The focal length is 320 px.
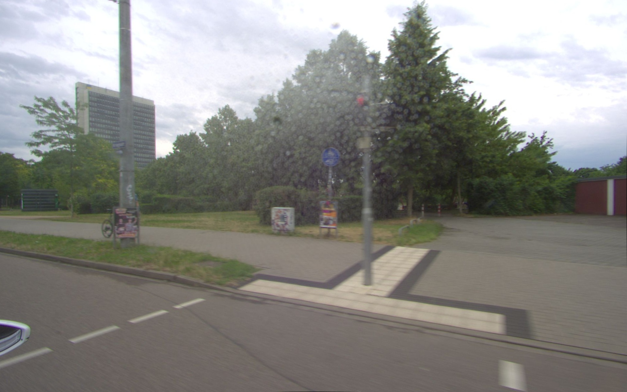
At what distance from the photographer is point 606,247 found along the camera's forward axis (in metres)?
9.34

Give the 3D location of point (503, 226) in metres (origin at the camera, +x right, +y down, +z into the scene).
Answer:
(9.40, 1.16, 15.92)

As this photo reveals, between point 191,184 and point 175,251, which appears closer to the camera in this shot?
point 175,251

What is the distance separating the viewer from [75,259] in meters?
8.17

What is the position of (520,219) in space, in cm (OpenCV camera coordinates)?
(1272, 103, 1978)

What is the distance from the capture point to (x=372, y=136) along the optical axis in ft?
18.1

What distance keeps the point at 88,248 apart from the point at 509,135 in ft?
113

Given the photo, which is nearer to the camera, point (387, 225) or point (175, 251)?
point (175, 251)

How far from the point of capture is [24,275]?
6.74m

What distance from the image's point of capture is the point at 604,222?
16133 mm

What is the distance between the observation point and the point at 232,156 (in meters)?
37.2

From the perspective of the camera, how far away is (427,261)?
23.4 feet

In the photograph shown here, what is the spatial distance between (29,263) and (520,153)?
31.4 meters

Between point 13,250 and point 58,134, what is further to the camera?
point 58,134

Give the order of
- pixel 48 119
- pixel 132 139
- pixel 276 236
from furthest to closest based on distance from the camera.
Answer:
pixel 48 119 → pixel 276 236 → pixel 132 139

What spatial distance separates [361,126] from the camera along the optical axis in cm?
527

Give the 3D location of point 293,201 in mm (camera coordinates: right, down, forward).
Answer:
(-1009, -19, 15939)

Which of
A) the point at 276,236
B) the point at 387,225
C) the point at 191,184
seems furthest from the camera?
the point at 191,184

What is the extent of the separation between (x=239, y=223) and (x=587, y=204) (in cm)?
2284

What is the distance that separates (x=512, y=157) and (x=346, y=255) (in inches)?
1013

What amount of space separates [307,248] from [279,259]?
1.52 meters

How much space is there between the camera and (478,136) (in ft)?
84.0

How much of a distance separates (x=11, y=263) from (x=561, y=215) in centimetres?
2785
